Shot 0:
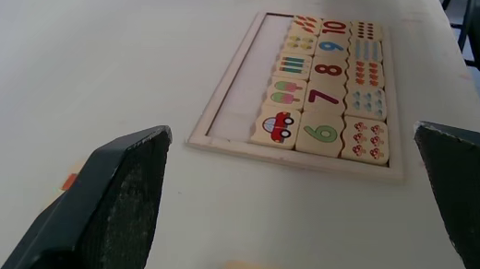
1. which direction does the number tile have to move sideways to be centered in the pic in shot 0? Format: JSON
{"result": "left"}
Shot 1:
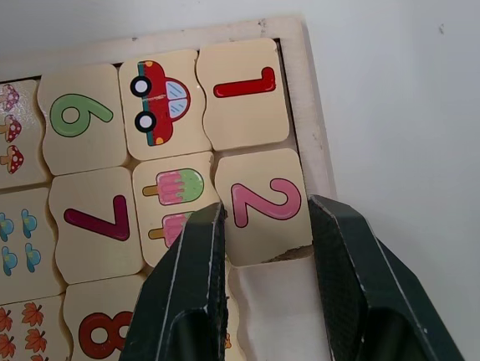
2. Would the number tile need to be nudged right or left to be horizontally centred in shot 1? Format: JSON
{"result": "right"}
